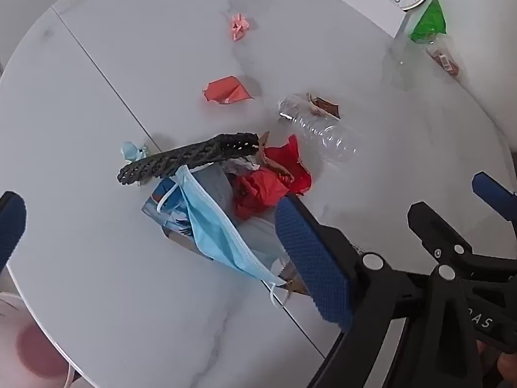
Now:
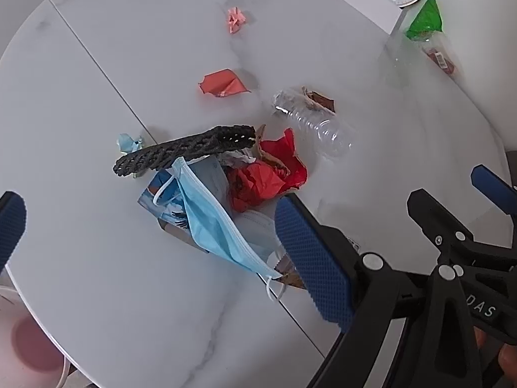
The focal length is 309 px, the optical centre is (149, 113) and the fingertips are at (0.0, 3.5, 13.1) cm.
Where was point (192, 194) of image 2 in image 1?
[195, 201]
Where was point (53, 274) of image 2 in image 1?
[58, 283]
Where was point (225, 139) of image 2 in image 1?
[228, 146]
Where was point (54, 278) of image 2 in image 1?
[59, 286]
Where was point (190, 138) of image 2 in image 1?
[193, 146]
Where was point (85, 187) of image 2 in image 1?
[89, 196]
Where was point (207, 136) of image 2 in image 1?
[210, 144]
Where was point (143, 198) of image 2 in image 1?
[147, 206]
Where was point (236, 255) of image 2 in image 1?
[240, 262]
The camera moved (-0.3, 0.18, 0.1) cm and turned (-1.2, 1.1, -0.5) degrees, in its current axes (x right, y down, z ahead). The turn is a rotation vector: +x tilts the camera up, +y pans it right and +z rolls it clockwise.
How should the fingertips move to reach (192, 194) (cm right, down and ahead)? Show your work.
In image 1: (195, 201)
Lens distortion: small
Corrected for the turn = (195, 201) rotated by (1.2, -1.1, 0.5) degrees = (188, 194)
Disparity in x = 188 − 192 = -4 px, too small to triangulate
Estimated depth ≈ 29.7 cm
Right of the camera ≈ 4.2 cm
Down from the camera ≈ 8.0 cm
From the fingertips = (right, down, depth) − fingertips = (4.2, 8.0, 29.7) − (0.0, 3.5, 13.1) = (4.2, 4.5, 16.6) cm
Would the fingertips close on that exact spot? no
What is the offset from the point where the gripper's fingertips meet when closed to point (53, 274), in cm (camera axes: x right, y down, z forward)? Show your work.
In image 1: (58, 283)
Lens distortion: too large to triangulate
Estimated depth ≈ 29.9 cm
Right of the camera ≈ -10.7 cm
Down from the camera ≈ 18.0 cm
From the fingertips = (right, down, depth) − fingertips = (-10.7, 18.0, 29.9) − (0.0, 3.5, 13.1) = (-10.7, 14.5, 16.8) cm
Would the fingertips close on that exact spot? no
